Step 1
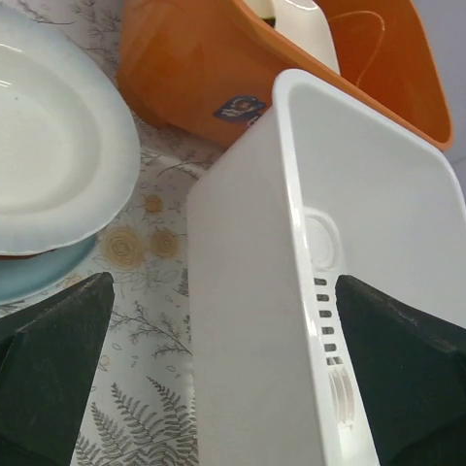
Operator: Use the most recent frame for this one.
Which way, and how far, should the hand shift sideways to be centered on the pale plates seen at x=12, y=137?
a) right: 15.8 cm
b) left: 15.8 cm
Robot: b
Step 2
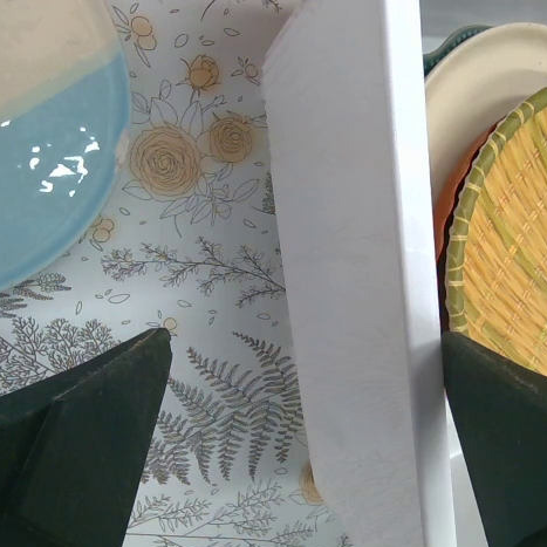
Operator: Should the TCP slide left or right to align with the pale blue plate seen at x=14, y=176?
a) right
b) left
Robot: b
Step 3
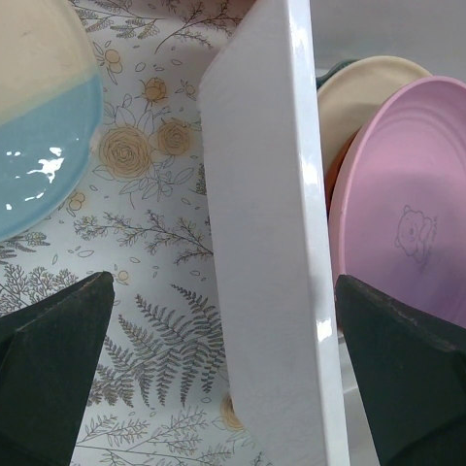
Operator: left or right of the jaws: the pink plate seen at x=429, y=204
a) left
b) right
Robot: b
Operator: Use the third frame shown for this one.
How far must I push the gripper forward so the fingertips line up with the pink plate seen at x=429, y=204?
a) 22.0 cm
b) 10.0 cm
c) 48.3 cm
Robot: b
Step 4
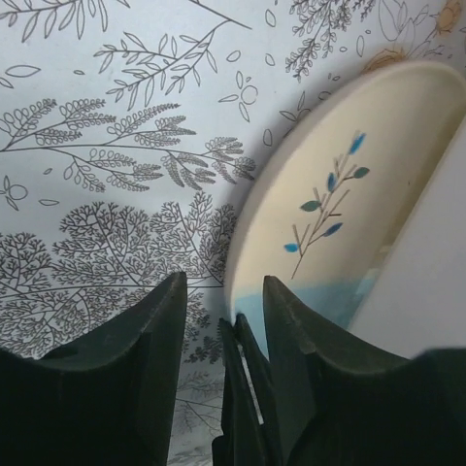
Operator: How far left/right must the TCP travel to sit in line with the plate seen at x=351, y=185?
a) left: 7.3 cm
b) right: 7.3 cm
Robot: b
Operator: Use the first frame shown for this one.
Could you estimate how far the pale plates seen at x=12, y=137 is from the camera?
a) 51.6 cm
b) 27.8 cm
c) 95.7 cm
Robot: b
